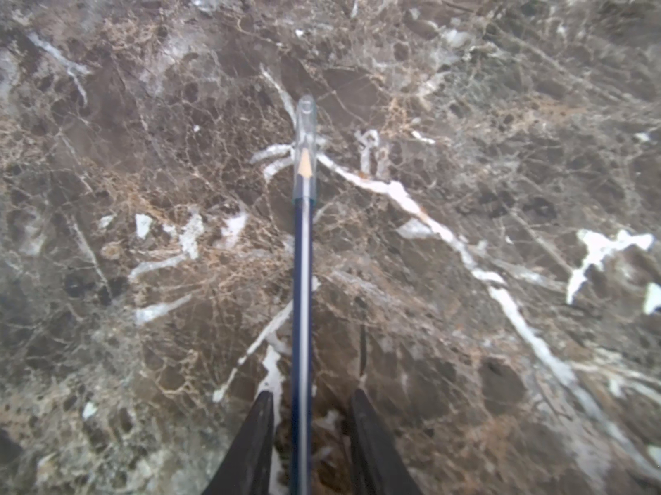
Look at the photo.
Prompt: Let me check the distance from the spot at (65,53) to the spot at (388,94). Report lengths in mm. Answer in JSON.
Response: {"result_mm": 169}

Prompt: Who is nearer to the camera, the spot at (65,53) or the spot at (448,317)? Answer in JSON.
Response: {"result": "spot at (448,317)"}

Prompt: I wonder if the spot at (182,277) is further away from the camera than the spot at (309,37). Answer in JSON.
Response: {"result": false}

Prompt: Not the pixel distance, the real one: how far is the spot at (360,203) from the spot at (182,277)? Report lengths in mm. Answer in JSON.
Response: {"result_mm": 78}

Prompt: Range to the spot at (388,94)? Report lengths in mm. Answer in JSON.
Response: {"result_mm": 133}

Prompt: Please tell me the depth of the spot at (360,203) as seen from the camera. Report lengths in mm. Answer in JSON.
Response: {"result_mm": 119}

